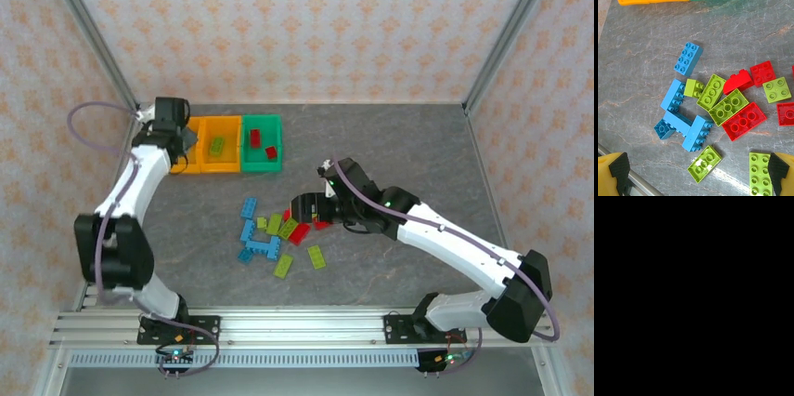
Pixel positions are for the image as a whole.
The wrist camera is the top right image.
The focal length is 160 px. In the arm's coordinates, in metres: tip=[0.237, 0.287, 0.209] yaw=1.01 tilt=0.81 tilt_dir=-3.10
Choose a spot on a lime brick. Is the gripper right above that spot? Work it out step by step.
Lime brick: pixel (704, 164)
Spot straight below the gripper: (760, 140)
Error right in the picture: about -0.096 m
Error up in the picture: about -0.043 m
Picture right, in the arm's axes = (cos(yaw), sin(yaw)) = (cos(1.01), sin(1.01)) = (0.532, 0.847)
Picture up, in the arm's axes = (-sin(yaw), cos(yaw)) = (-0.847, 0.532)
Move = error right * picture right + error up * picture up = -0.096 * (0.532, 0.847) + (-0.043) * (-0.847, 0.532) = (-0.015, -0.104) m
New position = tip + move = (0.237, 0.287) + (-0.015, -0.104) = (0.222, 0.183) m
Distance to move = sqrt((-0.015)^2 + (-0.104)^2) = 0.105 m
Lined up (within 0.02 m)? 0.105 >= 0.02, so no
